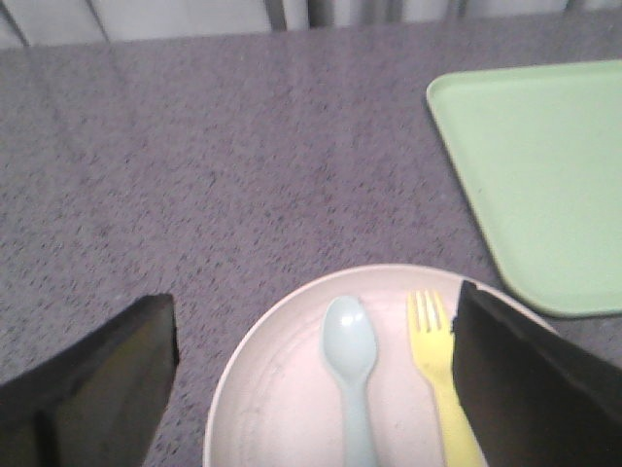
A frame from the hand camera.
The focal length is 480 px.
1. I want to know how far the surface at 174,34 is from the surface at 560,106.
41.6 cm.
2. How far is it from the surface at 377,204 over to the surface at 255,217?
9.4 cm.
3. How far is it from the surface at 130,108 over to the surface at 384,322?
32.5 cm.
4. Taking 10 cm as the threshold, is the surface at 393,435 beyond it from the camera? (Y/N)
Y.
5. How far back from the lens is the surface at 255,217?
36.5 cm.
6. Tell me the distance between the camera and the surface at 174,34.
55.8 cm.
7. What's the range from the camera to the surface at 130,108?
46.7 cm.
8. Which of the surface at 384,322 and the surface at 560,106 is at the front, depth-wise?
The surface at 384,322.
